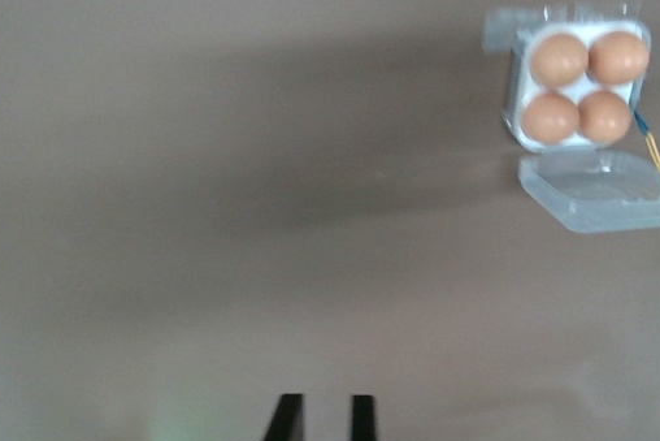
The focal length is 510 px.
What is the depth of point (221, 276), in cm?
48.5
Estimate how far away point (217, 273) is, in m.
0.48
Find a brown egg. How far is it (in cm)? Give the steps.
Pixel: (619, 56)
Edges: (590, 57), (648, 57)
Size in pixels = 648 - 590 = 58 px
Real size ≈ 4.3 cm
Depth = focal length · real size / size in pixels = 510 · 4.3 / 58 = 37.8 cm
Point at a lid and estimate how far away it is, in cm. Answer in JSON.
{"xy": [638, 197], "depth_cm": 35.9}
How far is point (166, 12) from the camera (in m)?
0.36
